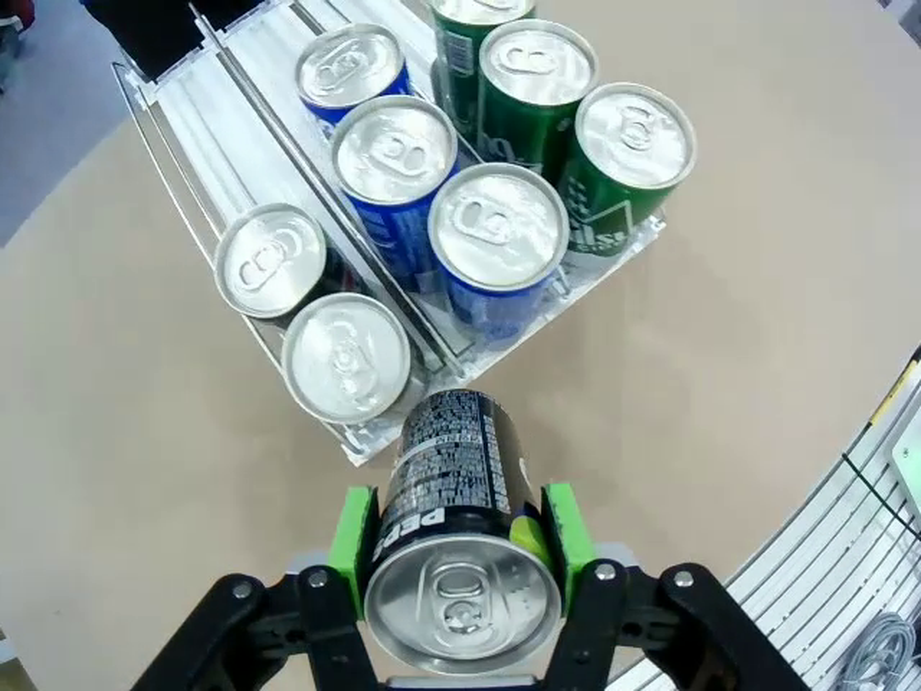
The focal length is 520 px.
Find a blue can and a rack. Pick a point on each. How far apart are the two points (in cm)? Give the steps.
Blue can: at (497, 219), depth ≈ 19.1 cm
Rack: at (232, 137), depth ≈ 35.0 cm
Gap across the image ≈ 22.3 cm
Depth gap = 35.0 − 19.1 = 15.9 cm
Total distance = √(gap across the image² + depth gap²) = √(22.3² + 15.9²) = 27.4 cm
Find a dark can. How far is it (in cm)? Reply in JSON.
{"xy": [277, 262], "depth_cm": 20.8}
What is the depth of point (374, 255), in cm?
33.3
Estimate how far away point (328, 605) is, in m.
0.09
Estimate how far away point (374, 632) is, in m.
0.11
